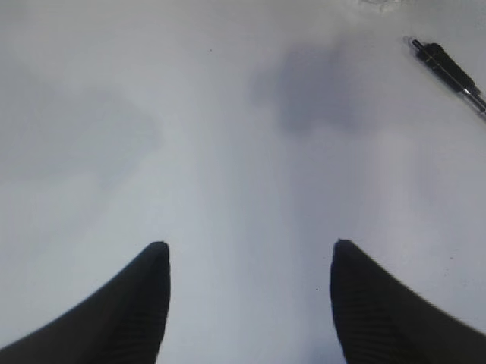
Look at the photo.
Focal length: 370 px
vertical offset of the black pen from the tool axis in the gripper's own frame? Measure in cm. 5.2 cm up
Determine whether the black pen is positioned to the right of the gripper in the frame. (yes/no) yes
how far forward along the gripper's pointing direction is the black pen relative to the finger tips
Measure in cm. 19.0 cm
